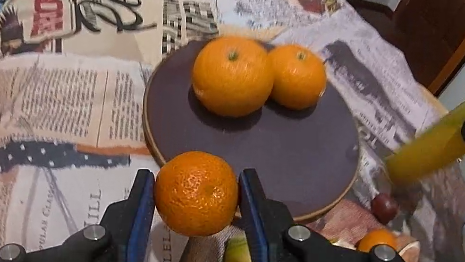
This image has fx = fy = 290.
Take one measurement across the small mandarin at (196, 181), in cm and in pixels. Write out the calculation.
True size ≈ 3.5 cm
Endpoints: (196, 151), (196, 237)
Size in the image = 237 - 151 = 86 px
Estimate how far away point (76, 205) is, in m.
0.167
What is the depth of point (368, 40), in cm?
40.4
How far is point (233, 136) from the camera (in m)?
0.237
